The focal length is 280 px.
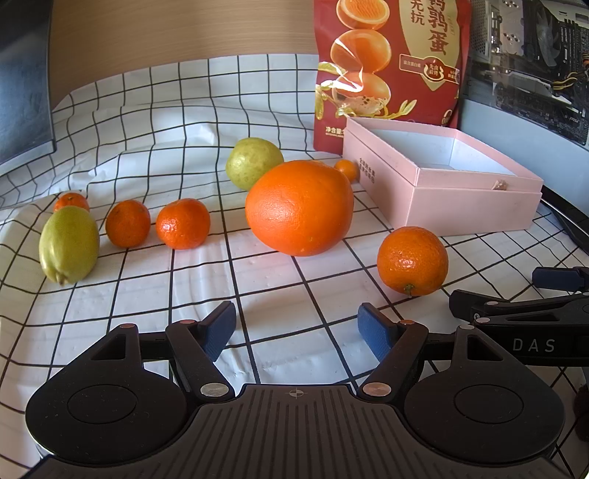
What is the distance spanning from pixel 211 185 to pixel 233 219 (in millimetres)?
89

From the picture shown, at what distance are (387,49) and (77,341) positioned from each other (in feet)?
1.550

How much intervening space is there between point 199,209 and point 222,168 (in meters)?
0.168

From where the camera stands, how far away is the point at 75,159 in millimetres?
302

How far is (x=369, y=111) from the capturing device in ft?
1.172

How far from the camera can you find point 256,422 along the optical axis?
0.161 ft

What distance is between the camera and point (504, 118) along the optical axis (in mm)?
311

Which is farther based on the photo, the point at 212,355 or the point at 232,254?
the point at 232,254

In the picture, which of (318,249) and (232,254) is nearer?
(318,249)

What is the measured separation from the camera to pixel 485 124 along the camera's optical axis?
1.170ft

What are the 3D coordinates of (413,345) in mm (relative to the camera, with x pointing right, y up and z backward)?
(39, -33, -80)

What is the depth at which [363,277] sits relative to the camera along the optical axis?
194mm

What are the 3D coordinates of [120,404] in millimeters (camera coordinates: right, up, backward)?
(-41, -38, -47)

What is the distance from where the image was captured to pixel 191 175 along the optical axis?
1.126 ft

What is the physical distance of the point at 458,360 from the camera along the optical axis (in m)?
0.066

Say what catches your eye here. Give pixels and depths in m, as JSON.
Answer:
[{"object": "checked cloth", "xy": [155, 317], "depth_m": 0.160}, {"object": "small mandarins", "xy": [183, 224], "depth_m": 0.200}, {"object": "mandarin", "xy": [412, 261], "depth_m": 0.151}, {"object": "yellow-green lemon", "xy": [69, 244], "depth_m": 0.152}]

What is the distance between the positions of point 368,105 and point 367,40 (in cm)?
10.2

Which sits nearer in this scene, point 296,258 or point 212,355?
point 212,355
